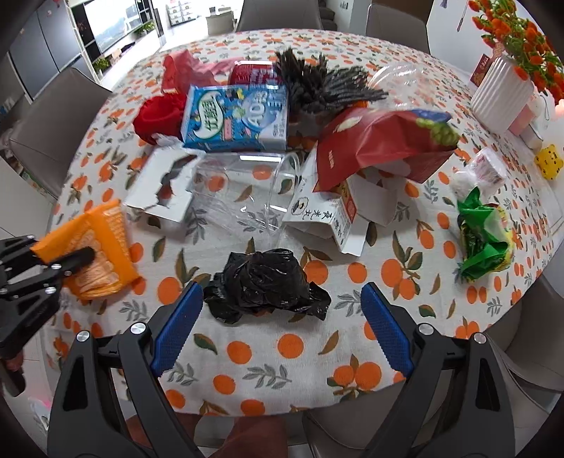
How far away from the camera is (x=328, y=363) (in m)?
0.148

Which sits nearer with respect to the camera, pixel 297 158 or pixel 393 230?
pixel 393 230

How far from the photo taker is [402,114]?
13.2 cm

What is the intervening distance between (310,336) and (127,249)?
0.593 ft

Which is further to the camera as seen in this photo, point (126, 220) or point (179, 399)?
point (126, 220)

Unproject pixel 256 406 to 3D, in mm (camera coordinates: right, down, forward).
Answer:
(-20, 146, 132)

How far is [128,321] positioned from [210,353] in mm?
89

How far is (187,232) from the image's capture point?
19.2 cm

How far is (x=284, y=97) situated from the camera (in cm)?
18.6

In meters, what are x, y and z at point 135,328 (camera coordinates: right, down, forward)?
(-0.063, 0.044, 0.070)

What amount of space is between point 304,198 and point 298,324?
0.338 feet

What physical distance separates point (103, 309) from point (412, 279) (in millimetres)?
312

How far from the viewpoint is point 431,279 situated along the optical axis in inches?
6.82

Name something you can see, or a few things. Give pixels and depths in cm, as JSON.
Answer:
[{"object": "table", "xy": [293, 356], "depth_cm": 15.1}, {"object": "blue milk carton", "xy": [236, 120], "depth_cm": 19.3}, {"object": "crumpled black plastic bag", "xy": [268, 285], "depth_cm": 12.5}]

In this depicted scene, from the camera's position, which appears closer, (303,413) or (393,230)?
(303,413)

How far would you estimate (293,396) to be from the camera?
0.136m

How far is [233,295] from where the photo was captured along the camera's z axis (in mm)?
139

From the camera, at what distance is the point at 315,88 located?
166 mm
